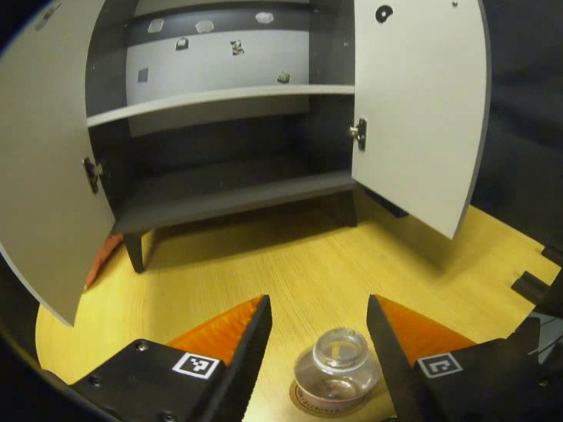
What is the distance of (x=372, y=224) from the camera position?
1.586 feet

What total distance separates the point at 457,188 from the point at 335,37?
0.465 m

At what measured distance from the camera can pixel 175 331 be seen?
28.9 centimetres

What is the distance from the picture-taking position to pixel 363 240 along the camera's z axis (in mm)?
441

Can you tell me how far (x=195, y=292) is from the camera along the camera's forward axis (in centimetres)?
35.8

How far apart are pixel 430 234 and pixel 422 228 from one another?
23 mm

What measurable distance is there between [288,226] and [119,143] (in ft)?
1.367

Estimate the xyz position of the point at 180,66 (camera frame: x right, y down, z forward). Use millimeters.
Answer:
(-283, -414, 498)

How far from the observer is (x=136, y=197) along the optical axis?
44.0cm

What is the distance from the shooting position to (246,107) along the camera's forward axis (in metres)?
0.551

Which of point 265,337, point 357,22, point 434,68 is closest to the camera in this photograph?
point 265,337

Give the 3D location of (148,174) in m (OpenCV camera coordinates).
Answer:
(-0.343, -0.100, 0.560)

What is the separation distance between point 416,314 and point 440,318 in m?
0.239

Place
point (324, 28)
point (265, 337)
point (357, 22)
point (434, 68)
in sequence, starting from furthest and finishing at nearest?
point (324, 28) → point (357, 22) → point (434, 68) → point (265, 337)

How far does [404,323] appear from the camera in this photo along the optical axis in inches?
4.00

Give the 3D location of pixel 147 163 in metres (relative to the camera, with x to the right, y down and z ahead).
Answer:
(-0.345, -0.129, 0.548)

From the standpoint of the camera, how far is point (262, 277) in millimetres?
381

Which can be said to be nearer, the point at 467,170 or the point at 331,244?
the point at 467,170

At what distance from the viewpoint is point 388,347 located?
3.70 inches

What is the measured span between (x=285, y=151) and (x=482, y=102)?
1.642 feet

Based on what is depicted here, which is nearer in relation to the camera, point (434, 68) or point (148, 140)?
point (434, 68)

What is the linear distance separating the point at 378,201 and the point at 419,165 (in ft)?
0.965
